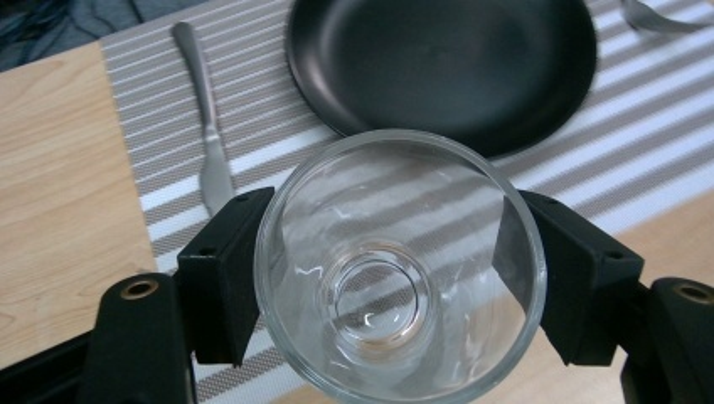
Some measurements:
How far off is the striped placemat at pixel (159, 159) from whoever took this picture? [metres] 0.253
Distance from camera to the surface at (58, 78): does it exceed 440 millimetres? No.
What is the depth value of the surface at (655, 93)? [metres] 0.258
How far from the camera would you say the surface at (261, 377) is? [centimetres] 20.4
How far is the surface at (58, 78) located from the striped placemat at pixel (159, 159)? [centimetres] 11.7
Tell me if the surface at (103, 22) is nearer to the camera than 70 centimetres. No.
